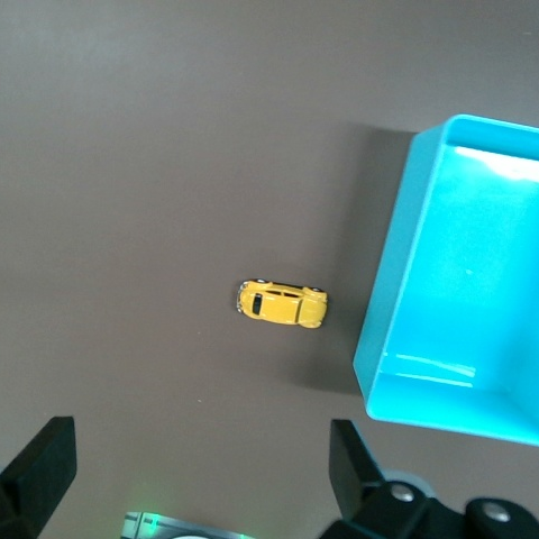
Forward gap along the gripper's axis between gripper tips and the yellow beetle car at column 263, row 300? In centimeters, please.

34.3

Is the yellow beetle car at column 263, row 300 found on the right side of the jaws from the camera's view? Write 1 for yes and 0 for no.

1

